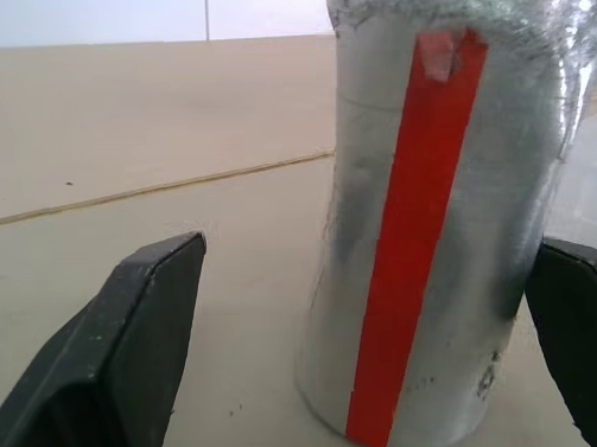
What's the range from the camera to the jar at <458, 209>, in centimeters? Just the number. 7.7
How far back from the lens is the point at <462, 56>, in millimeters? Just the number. 67
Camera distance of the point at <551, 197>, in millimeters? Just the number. 82
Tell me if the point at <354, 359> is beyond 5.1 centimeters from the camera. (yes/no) yes
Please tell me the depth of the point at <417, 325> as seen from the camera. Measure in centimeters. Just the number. 8.9
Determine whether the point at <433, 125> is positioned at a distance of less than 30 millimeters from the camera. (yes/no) no
